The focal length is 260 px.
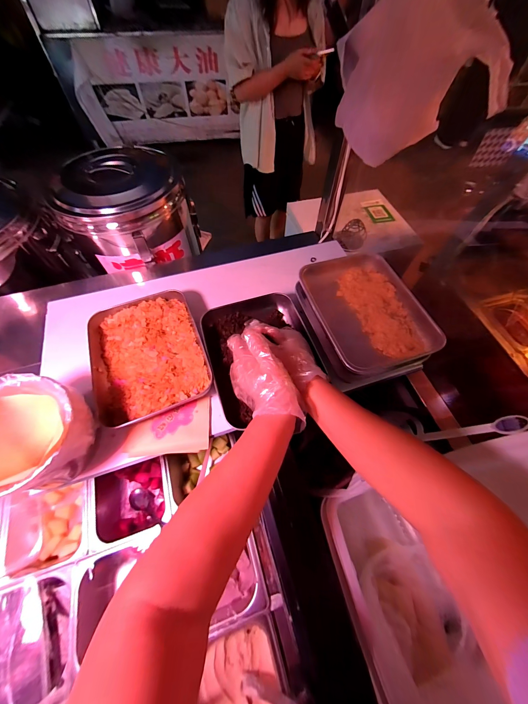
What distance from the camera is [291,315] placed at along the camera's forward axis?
0.564m

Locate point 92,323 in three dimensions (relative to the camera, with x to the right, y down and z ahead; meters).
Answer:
(-0.346, -0.060, 0.535)

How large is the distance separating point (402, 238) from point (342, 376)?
110.9 centimetres

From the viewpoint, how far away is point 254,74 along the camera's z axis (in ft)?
3.292

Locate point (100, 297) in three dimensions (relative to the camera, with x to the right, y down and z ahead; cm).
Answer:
(-38.3, -13.0, 61.9)

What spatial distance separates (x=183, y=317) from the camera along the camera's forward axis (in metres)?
0.565

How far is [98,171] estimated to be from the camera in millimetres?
628

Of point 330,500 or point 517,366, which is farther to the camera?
point 517,366

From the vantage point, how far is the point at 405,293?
0.524 m

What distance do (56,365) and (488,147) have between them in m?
1.047

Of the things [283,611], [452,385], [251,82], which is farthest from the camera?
[251,82]

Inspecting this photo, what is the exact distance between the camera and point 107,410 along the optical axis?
0.473 metres

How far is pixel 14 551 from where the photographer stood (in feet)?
1.752

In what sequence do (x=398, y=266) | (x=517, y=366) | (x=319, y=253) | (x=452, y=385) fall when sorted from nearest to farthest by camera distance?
(x=319, y=253)
(x=517, y=366)
(x=452, y=385)
(x=398, y=266)

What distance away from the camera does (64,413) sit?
37.7 cm

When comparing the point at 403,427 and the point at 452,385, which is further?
the point at 452,385

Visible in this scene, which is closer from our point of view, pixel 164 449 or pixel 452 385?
pixel 164 449

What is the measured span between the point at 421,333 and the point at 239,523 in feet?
1.449

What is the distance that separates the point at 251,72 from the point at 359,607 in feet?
5.292

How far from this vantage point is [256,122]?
1.159 metres

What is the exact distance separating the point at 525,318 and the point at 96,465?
1205mm

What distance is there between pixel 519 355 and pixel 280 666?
943 mm

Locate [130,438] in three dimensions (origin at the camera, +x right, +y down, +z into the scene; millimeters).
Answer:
(-233, 148, 472)
